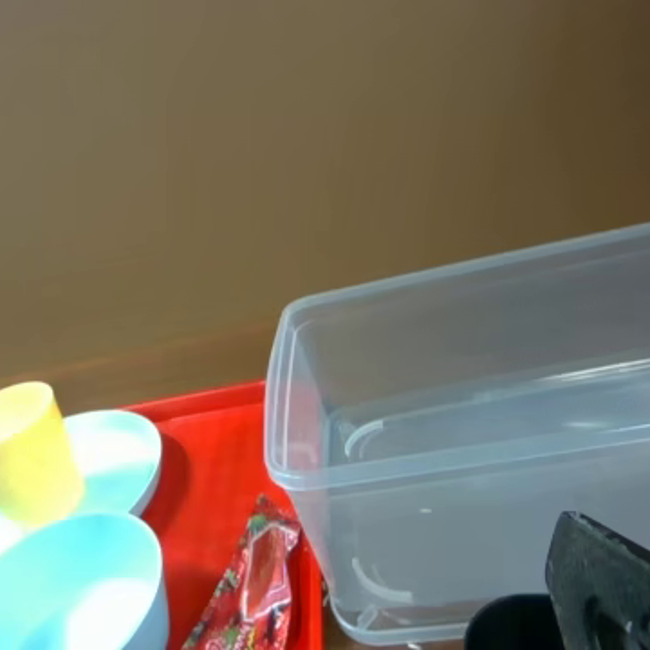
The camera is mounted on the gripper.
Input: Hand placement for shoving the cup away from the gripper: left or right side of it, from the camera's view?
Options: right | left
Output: right
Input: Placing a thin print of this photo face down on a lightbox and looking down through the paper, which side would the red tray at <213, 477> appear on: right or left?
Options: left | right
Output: right
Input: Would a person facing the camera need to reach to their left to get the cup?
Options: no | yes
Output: no
